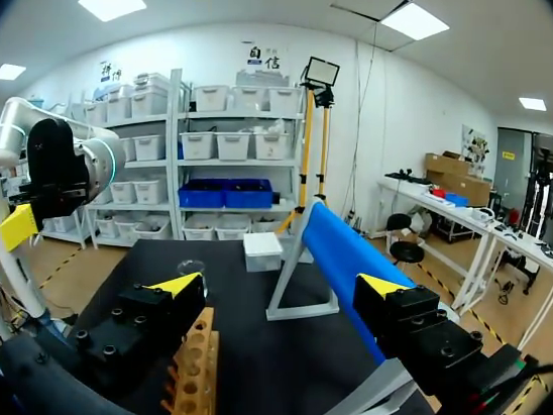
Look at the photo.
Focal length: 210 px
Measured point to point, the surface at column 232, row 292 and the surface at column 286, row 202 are one hundred fifty-nine centimetres apart.
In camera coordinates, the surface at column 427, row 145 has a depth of two hundred sixty centimetres.
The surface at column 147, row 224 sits one hundred ninety-two centimetres from the camera.
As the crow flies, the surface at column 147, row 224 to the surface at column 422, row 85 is four hundred fourteen centimetres.
